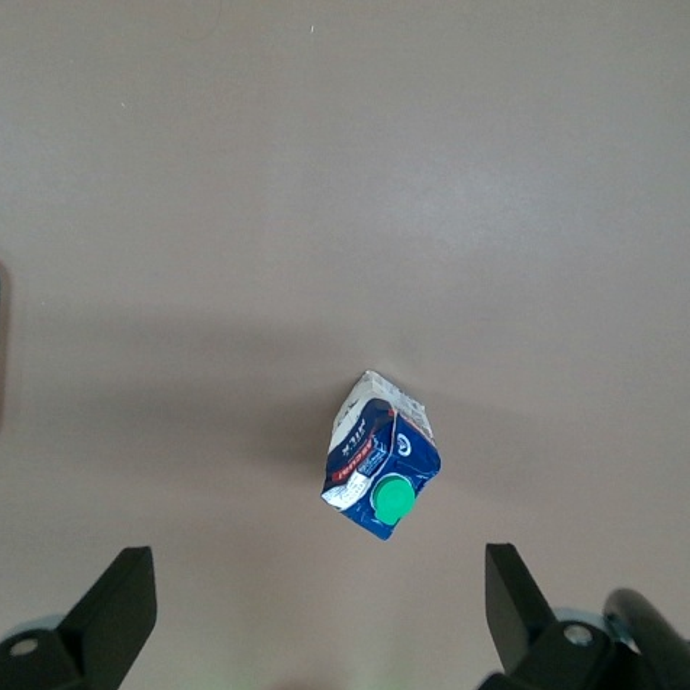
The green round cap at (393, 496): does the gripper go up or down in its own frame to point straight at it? down
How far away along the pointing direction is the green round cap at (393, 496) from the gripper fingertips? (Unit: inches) 9.8 inches
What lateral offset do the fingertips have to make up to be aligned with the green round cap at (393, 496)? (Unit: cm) right: 4.0 centimeters
